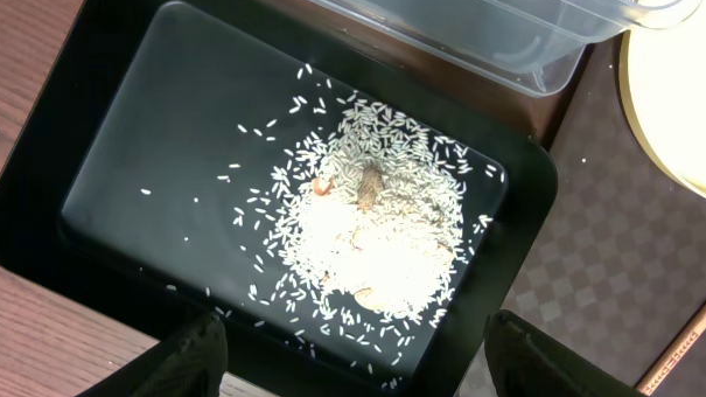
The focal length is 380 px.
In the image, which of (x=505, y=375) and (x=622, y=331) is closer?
(x=505, y=375)

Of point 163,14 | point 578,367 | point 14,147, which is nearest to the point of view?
point 578,367

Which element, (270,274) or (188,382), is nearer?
(188,382)

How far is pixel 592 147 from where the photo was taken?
245mm

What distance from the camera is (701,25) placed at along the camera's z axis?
0.242 metres

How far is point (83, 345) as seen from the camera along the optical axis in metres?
0.241

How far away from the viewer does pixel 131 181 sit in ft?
0.774

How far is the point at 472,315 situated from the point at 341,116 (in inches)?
5.76

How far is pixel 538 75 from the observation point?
23.8cm

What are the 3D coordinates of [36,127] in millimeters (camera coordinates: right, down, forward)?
(-166, -37, 197)

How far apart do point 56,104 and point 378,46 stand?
0.185 meters

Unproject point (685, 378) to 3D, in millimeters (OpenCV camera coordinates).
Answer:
(225, 122, 254)

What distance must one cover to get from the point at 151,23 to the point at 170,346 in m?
0.227

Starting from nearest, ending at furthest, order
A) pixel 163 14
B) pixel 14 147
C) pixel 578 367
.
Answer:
1. pixel 578 367
2. pixel 14 147
3. pixel 163 14

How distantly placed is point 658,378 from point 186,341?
312mm

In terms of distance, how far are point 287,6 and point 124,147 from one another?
135 millimetres

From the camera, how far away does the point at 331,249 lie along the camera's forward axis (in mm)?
240

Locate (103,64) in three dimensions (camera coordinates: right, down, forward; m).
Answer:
(-0.144, -0.077, 0.217)

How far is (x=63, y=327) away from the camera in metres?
0.240

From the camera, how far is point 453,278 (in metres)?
0.245

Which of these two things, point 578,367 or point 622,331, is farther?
point 622,331

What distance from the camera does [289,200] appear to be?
239mm

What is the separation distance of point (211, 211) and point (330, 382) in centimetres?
13.0
